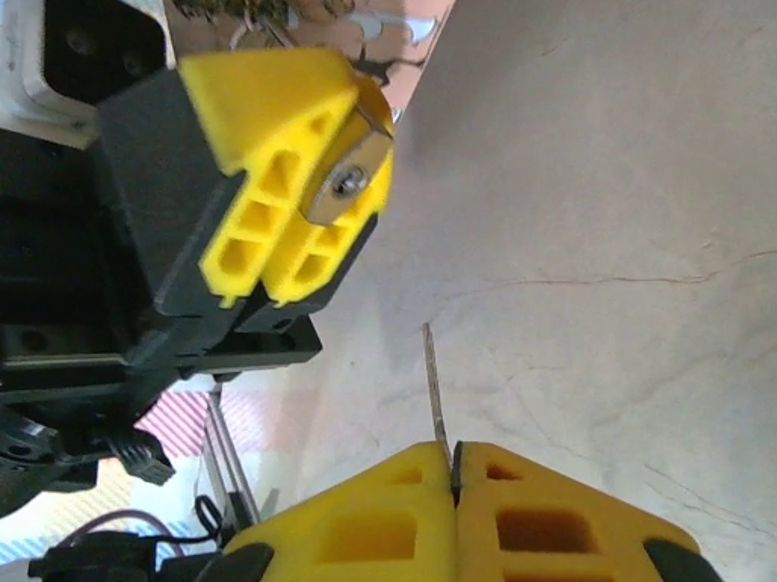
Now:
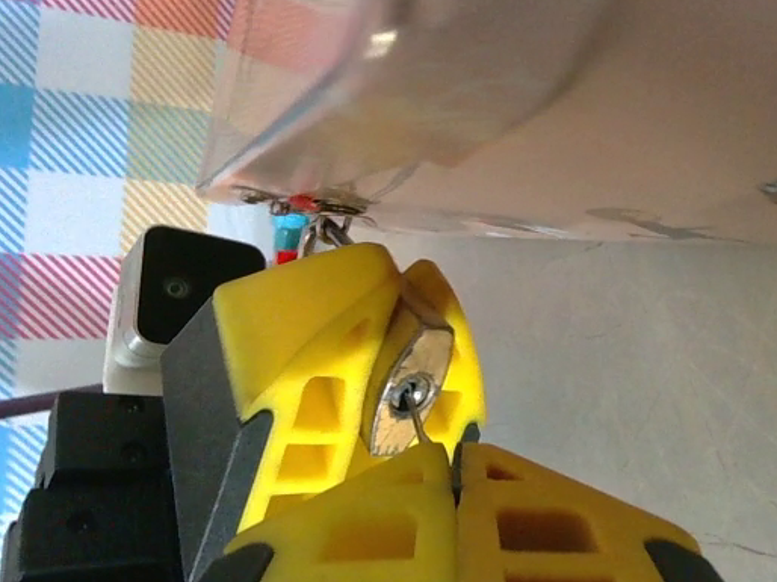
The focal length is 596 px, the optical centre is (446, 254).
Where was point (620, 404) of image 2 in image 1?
[549, 184]
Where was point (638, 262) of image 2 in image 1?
[584, 59]
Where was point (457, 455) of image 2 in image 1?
on the gripper
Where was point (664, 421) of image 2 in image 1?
[581, 191]
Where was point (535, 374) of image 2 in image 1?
[483, 171]
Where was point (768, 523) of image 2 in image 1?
[643, 257]
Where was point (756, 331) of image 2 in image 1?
[664, 105]
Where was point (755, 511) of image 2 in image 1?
[635, 250]
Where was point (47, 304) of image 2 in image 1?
hidden
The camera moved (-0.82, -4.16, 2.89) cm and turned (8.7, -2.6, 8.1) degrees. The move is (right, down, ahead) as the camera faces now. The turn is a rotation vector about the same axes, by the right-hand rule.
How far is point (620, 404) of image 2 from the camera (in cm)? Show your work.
In image 1: (549, 184)
Lens distortion: small
Corrected for the turn = (549, 184) rotated by (-8.7, 2.6, -8.1) degrees = (572, 259)
Shift in y = 259 - 404 = -145 px
Pixels from centre = 259 - 254 = 5 px
Depth = (focal length · move down - pixels from centre · move ahead) / shift = (596 · (-4.16) - 5 · 2.89) / (-145) = (-2479.36 - 14.45) / (-145) = -2493.81 / (-145) = 17.2 cm
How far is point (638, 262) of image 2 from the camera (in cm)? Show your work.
In image 1: (584, 59)
Lens distortion: small
Corrected for the turn = (584, 59) rotated by (-8.7, 2.6, -8.1) degrees = (585, 135)
Shift in y = 135 - 262 = -127 px
Pixels from centre = 135 - 254 = -119 px
Depth = (focal length · move down - pixels from centre · move ahead) / shift = (596 · (-4.16) - (-119) · 2.89) / (-127) = (-2479.36 - (-343.91)) / (-127) = -2135.45 / (-127) = 16.8 cm
